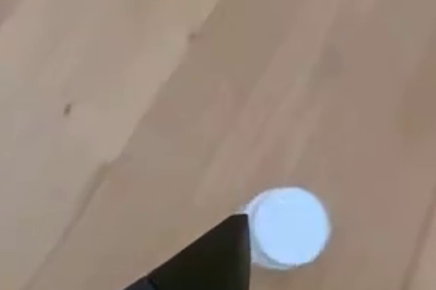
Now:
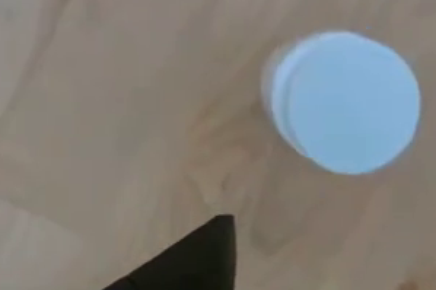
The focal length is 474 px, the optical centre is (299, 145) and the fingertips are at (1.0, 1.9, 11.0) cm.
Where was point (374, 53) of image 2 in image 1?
[300, 191]
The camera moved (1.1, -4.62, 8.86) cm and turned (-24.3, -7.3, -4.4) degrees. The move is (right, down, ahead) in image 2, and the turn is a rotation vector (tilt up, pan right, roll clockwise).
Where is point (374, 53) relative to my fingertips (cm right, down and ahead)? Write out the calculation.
In image 1: (300, 191)
Lens distortion: small
Without the rotation = (300, 191) rotated by (24.3, 7.3, 4.4) degrees = (368, -14)
Shift in y = -14 − 53 = -67 px
Pixels from centre = -14 − 145 = -159 px
Depth = (focal length × move down − pixels from centre × move ahead) / shift = (474 × (-4.62) − (-159) × 8.86) / (-67) = (-2189.88 − (-1408.74)) / (-67) = -781.14 / (-67) = 11.7 cm
Right of the camera = (x − centre x) × depth / focal length = (374 − 299) × 11.7 / 474 = 1.9 cm
Down from the camera = (y − centre y) × depth / focal length = (53 − 145) × 11.7 / 474 = -2.3 cm
Offset = (right, down, depth) − fingertips = (1.9, -2.3, 11.7) − (1.0, 1.9, 11.0) = (0.9, -4.2, 0.7) cm
Between the fingers? no
